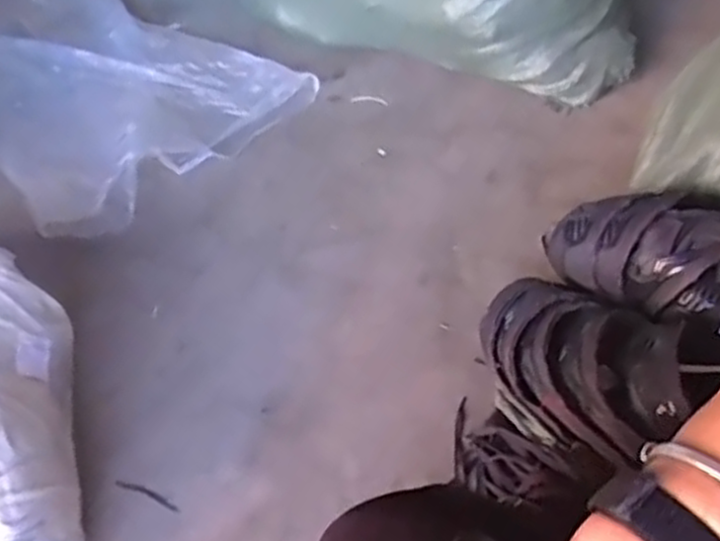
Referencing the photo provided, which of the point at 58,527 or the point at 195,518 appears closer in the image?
the point at 58,527

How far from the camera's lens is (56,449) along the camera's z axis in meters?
0.867

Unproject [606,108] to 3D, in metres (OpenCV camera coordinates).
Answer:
(0.467, -0.306, 1.403)

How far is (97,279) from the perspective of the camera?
115.2cm

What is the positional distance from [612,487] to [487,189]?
96.0 centimetres

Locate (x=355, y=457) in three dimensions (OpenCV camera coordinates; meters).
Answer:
(-0.004, 0.217, 0.919)

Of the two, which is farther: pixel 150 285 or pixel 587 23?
pixel 587 23

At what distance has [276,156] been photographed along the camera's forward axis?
1.334 meters

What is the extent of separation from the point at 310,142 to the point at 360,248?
0.294 m

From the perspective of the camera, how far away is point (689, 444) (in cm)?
31.4

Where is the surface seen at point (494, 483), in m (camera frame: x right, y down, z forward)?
(0.150, 0.232, 0.859)

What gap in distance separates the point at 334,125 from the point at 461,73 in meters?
0.258

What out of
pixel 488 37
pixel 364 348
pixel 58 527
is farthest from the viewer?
pixel 488 37

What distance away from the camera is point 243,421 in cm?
95.7

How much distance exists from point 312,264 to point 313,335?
0.135 m

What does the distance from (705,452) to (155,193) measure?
105.6cm

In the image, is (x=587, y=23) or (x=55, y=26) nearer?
(x=587, y=23)

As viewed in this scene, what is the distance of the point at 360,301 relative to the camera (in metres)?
1.061

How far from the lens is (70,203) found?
1230 millimetres

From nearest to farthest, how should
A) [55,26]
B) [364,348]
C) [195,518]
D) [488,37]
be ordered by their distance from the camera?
[195,518] → [364,348] → [488,37] → [55,26]

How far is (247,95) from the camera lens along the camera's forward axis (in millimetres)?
1429

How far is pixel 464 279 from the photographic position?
1.130 meters

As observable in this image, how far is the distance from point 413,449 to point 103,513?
13.96 inches
